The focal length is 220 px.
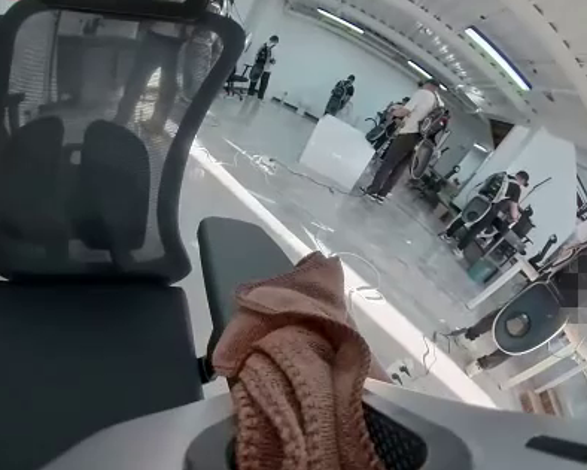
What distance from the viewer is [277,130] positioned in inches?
139.80

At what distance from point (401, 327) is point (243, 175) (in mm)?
1726

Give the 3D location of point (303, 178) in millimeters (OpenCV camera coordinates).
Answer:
(100, -620, 2451)

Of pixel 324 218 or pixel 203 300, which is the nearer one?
pixel 203 300

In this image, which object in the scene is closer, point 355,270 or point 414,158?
point 355,270

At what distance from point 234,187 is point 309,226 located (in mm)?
649

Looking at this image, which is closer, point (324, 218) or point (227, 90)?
point (324, 218)

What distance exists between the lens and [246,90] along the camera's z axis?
15.508 ft

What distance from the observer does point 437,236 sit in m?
3.125

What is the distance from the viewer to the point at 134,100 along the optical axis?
0.350m

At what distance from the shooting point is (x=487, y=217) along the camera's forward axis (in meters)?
2.526

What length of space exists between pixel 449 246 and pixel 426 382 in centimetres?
277.6

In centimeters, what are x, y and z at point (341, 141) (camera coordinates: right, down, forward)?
(58.1, -118.5, 271.3)

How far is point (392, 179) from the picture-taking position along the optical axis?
110.84 inches

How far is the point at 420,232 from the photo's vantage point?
2.917 metres

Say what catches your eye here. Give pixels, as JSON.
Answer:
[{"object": "cloth", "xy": [297, 403]}, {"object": "armrest", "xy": [239, 269]}]

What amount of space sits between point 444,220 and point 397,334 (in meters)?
3.931

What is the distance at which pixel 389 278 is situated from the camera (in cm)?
169.2
